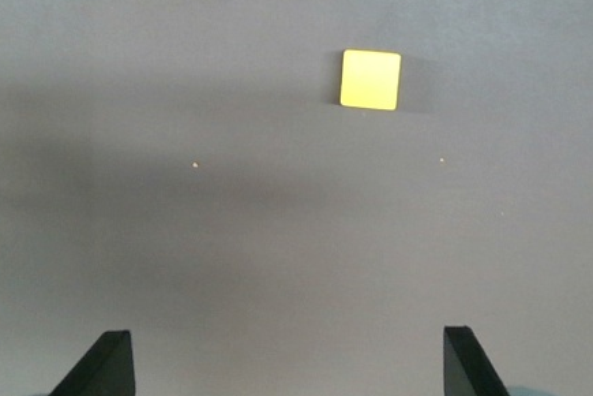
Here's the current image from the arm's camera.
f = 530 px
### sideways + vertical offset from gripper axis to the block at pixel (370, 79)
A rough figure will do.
Move the gripper 5 centimetres right and 8 centimetres up.

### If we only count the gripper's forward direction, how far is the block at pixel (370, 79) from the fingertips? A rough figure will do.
The block at pixel (370, 79) is 31 centimetres ahead.

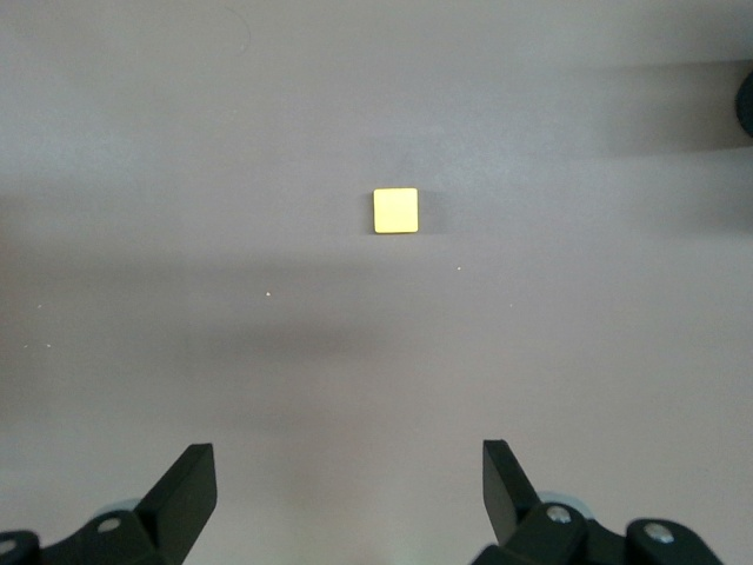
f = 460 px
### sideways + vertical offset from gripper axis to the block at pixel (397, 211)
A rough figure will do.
Move the gripper 3 centimetres right and 10 centimetres up.

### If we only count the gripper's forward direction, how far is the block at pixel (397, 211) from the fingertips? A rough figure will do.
The block at pixel (397, 211) is 37 centimetres ahead.

